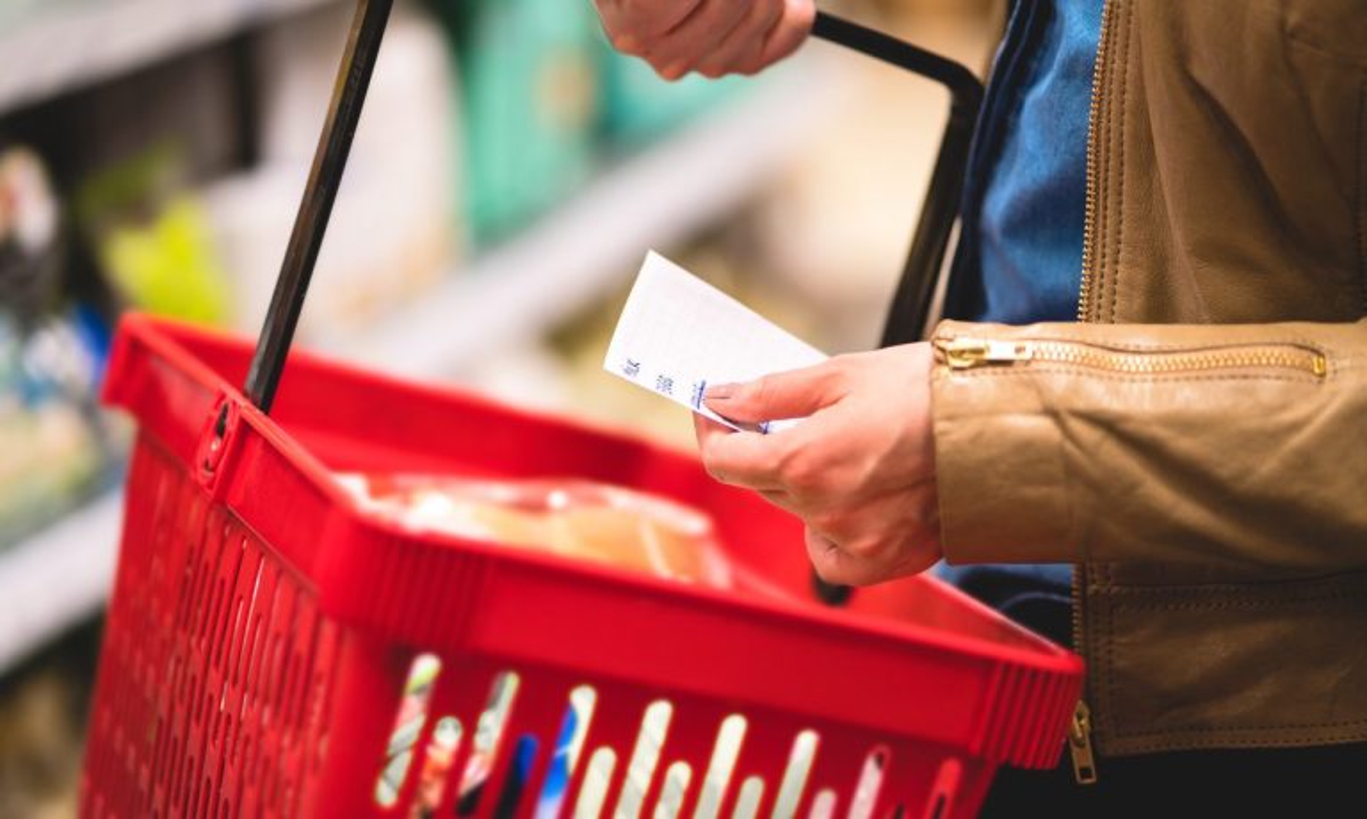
The shopping basket handle at (935,203) or the shopping list paper at (696,340), farther from camera? the shopping basket handle
